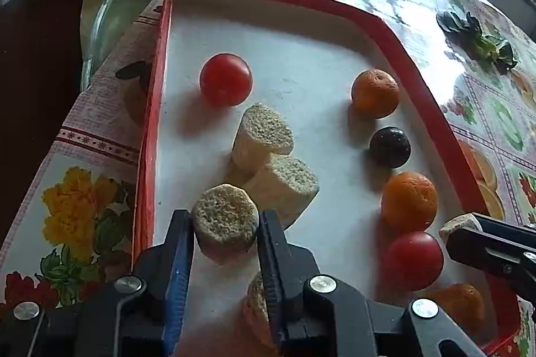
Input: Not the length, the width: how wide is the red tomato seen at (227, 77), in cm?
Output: roughly 3.1 cm
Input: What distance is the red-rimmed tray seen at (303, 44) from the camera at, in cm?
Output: roughly 27.3 cm
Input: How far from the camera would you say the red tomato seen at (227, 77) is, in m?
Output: roughly 0.192 m
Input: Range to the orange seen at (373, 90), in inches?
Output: roughly 8.6 in
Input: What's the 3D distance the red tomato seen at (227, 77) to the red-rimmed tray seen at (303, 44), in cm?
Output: roughly 11.2 cm
